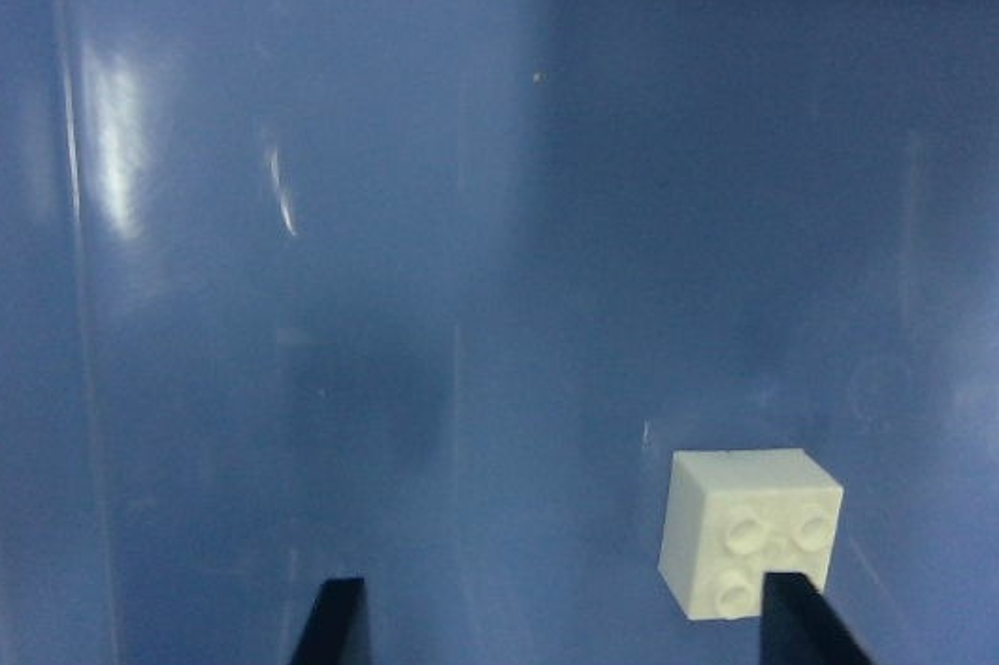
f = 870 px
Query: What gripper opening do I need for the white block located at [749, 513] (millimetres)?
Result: Maybe 37 mm.
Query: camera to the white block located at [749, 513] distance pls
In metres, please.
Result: The white block located at [749, 513] sits about 0.185 m away.
